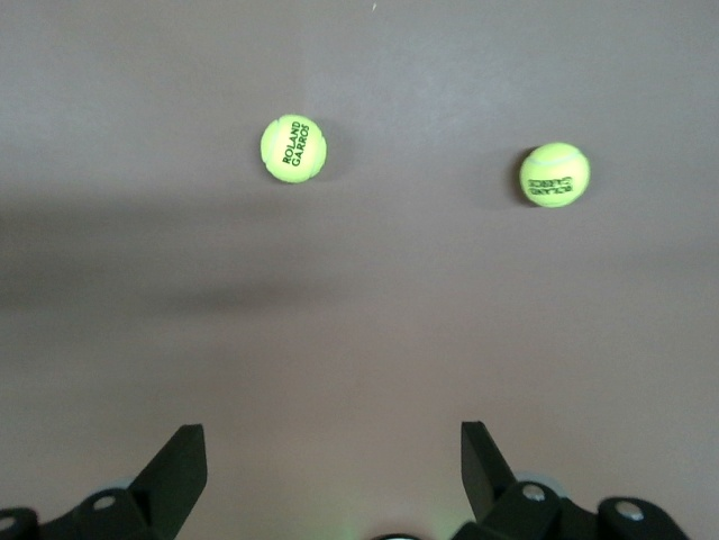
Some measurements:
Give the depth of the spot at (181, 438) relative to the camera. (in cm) 13.5 centimetres
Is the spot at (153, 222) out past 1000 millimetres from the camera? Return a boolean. false
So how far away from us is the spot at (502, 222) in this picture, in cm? 52.0 centimetres
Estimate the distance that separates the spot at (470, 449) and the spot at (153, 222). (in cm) 47.4 centimetres
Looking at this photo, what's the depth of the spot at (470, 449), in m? 0.136 metres
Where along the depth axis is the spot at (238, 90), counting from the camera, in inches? 18.5 inches
